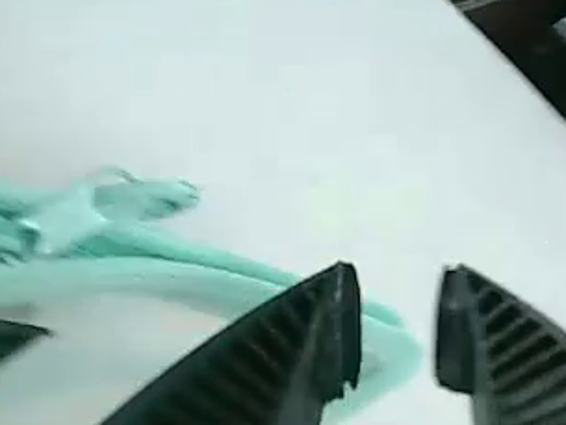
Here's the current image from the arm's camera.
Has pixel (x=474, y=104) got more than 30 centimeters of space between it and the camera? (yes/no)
Yes.
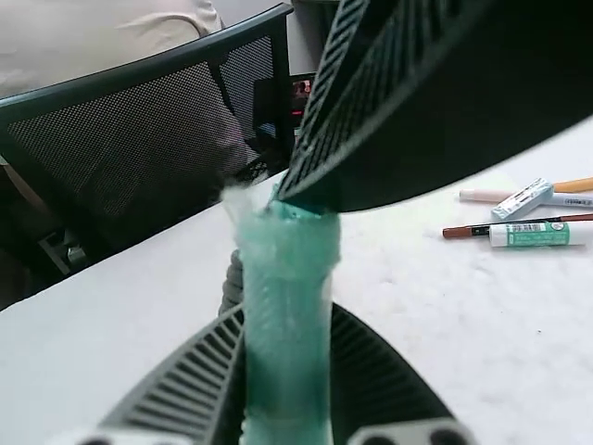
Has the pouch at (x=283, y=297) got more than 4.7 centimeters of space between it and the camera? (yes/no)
Yes.
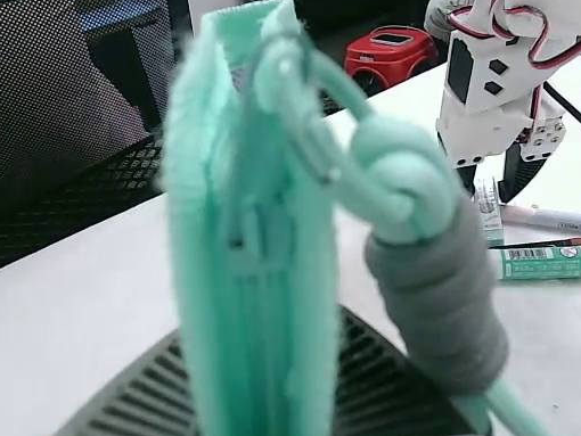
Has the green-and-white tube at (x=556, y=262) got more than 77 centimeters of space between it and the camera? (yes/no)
No.
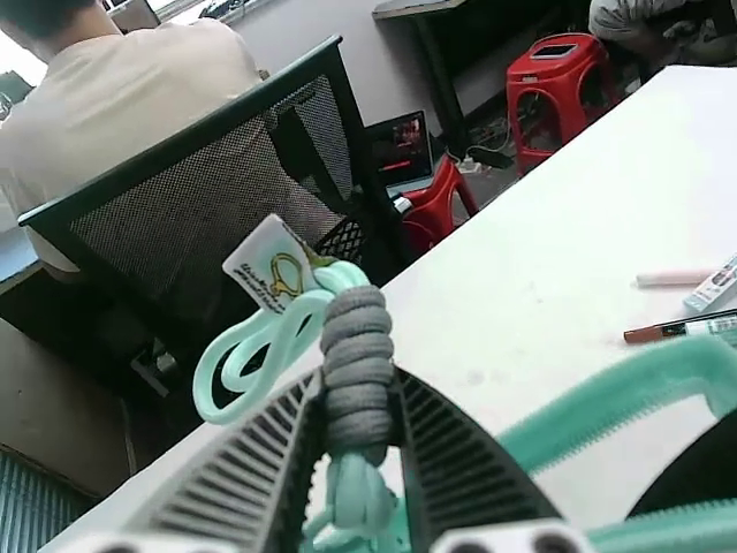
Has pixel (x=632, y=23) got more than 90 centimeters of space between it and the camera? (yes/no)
Yes.
